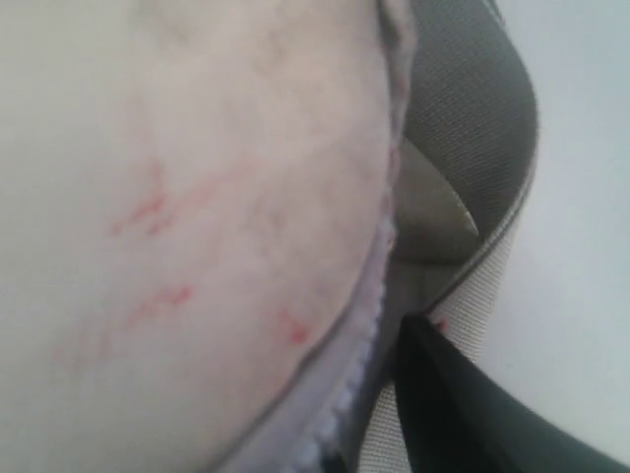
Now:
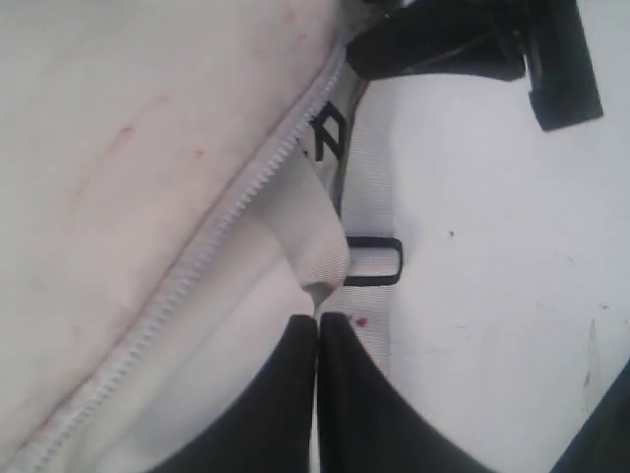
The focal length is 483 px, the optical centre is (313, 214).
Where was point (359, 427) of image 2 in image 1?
on the gripper
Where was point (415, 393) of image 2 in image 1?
out of view
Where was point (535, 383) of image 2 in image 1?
out of view
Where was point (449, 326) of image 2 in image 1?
out of view
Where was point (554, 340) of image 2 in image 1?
out of view
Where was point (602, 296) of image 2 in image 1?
out of view
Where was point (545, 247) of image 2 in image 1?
out of view
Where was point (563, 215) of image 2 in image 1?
out of view
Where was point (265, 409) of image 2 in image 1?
on the gripper
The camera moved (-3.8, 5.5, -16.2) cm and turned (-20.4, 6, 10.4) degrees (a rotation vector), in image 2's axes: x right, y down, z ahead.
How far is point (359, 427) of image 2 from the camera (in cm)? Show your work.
In image 1: it moves with the camera, so can't triangulate
Depth: about 7.1 cm
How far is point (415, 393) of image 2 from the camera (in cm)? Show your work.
In image 1: out of view, so can't triangulate
Depth: about 32.9 cm
